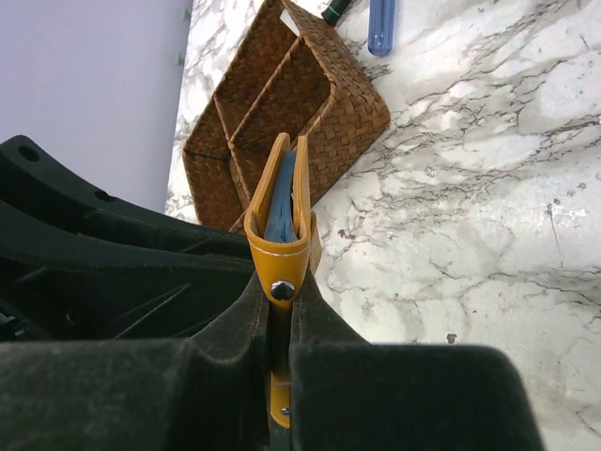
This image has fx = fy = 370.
Of the two, the spot at pixel (276,115) and the spot at pixel (79,187), which is closest to the camera? The spot at pixel (79,187), it seems.
In this picture, how far from the camera is the spot at pixel (46,112) (centimeters)? 68.1cm from the camera.
Camera-to-spot at pixel (170,259) range (centimeters)? Somewhere near 14.4cm.
distance from camera to the spot at pixel (242,147) (centimeters)? I'd say 44.4cm.
quick check: the spot at pixel (492,128) or the spot at pixel (61,22) closer to cam? That's the spot at pixel (492,128).
What distance separates the spot at pixel (170,259) from the spot at pixel (61,22) (centimeters)? It's about 78.1cm.
